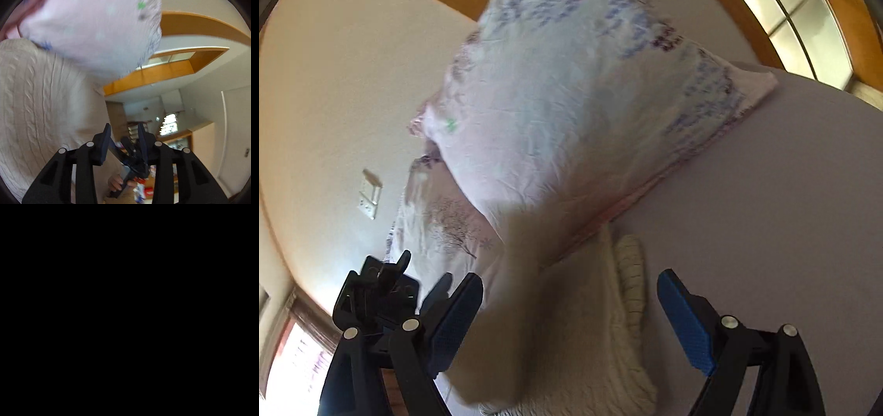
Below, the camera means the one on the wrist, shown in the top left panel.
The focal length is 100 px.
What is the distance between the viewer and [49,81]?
0.578 ft

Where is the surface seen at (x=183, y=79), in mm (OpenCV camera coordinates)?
(1645, -671, 2286)

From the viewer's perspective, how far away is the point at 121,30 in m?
0.152

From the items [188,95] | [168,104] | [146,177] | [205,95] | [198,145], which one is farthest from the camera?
[168,104]

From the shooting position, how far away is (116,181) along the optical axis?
203 millimetres

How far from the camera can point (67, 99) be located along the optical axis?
236 millimetres

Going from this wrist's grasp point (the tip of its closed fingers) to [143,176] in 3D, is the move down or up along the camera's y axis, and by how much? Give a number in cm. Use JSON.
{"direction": "down", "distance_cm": 14.7}

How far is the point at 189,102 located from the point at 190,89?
1.827ft

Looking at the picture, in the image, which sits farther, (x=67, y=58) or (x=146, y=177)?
(x=146, y=177)

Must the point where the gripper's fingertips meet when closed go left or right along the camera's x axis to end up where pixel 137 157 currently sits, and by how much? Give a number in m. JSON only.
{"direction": "right", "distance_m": 0.026}

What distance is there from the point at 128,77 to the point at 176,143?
2.163 metres

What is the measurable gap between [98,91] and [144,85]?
125.1 centimetres

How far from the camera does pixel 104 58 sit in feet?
0.675

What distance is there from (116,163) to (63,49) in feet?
1.654

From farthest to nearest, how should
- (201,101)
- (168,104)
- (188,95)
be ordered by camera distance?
(168,104) → (188,95) → (201,101)

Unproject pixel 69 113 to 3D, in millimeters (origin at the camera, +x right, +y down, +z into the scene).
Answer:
(-154, 27, 234)

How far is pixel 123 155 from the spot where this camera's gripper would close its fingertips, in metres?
0.163

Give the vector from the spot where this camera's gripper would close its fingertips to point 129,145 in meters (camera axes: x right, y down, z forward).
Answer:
(0.008, 0.049, 0.047)

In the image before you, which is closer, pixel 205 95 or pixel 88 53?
pixel 88 53

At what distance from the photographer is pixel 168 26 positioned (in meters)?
0.313

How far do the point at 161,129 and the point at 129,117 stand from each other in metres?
1.551

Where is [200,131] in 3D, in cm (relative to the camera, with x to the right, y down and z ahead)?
(195.0, 74.4, 186.5)

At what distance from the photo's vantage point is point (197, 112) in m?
2.689

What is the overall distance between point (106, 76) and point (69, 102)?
0.471 ft

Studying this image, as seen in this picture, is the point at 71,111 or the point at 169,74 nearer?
the point at 71,111

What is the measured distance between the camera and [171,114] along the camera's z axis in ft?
12.910

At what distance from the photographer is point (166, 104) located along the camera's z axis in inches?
157.17
